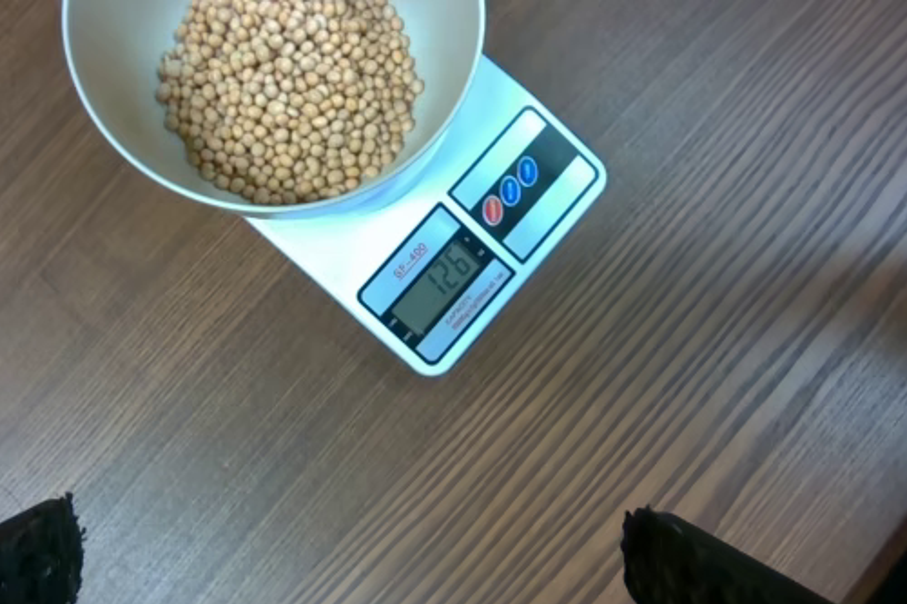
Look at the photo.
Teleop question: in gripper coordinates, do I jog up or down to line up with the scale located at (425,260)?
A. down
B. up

A

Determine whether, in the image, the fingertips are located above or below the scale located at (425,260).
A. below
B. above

A

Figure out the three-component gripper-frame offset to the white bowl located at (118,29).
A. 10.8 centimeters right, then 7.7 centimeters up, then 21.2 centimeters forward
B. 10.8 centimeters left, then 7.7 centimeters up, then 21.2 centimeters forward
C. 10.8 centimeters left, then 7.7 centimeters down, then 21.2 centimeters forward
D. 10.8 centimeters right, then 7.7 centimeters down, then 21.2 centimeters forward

B

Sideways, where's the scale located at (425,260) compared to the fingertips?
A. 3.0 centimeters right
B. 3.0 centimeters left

A

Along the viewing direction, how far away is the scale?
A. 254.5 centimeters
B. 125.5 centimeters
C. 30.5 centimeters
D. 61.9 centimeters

C

